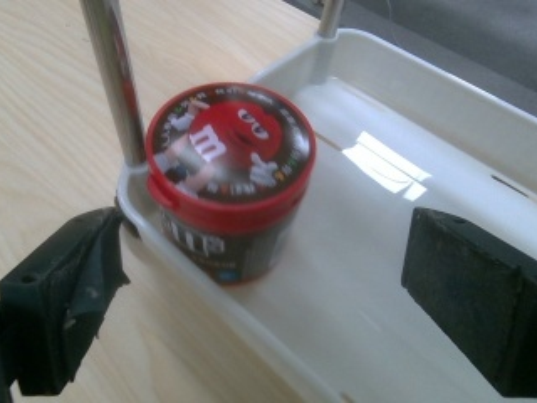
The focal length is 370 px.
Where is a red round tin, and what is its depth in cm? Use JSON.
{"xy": [229, 136], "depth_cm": 13.6}
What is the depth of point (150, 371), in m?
0.197
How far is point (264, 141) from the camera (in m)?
0.136
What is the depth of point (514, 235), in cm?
20.9
